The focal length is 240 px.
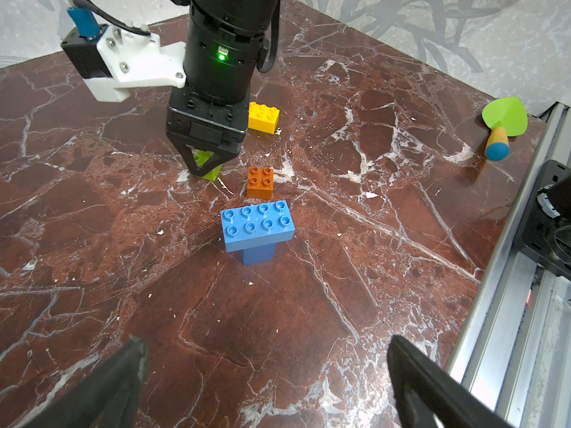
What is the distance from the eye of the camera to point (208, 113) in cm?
19.3

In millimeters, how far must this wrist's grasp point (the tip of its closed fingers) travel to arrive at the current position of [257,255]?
154

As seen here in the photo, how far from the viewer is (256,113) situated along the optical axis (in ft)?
1.166

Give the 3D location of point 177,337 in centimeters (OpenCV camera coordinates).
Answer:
(-9.8, 10.4, 21.0)

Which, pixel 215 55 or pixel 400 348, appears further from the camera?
pixel 215 55

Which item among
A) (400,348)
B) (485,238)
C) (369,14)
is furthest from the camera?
(369,14)

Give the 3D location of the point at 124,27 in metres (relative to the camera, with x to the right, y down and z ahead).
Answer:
(-0.122, -0.132, 0.172)

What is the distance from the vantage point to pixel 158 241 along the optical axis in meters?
0.252

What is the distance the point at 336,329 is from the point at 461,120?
0.430 m

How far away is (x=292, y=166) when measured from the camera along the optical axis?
0.337 metres

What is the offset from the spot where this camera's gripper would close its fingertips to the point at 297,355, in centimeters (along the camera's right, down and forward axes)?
(1.7, 7.0, 12.4)

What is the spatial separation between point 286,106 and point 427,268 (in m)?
0.301

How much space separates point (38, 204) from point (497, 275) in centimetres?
53.0

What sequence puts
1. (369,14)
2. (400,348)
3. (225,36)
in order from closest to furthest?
(400,348)
(225,36)
(369,14)

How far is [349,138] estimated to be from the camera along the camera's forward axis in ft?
1.263

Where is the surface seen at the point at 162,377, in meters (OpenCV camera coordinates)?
(-0.103, 0.128, 0.194)

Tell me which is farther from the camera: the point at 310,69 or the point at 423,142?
the point at 310,69

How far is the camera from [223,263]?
0.252 metres

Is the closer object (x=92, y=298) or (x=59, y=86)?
(x=92, y=298)

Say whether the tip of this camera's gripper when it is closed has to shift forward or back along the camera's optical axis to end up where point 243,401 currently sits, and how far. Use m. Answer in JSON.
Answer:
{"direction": "forward", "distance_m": 0.100}

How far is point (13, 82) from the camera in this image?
341mm

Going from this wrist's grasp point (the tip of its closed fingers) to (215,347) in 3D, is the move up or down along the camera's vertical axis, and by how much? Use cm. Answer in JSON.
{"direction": "down", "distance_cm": 6.2}

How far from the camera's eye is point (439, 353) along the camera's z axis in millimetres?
241

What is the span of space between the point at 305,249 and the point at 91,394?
0.225m

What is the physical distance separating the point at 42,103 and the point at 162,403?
421mm

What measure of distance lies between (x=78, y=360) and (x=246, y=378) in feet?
0.465

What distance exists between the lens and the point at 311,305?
244 mm
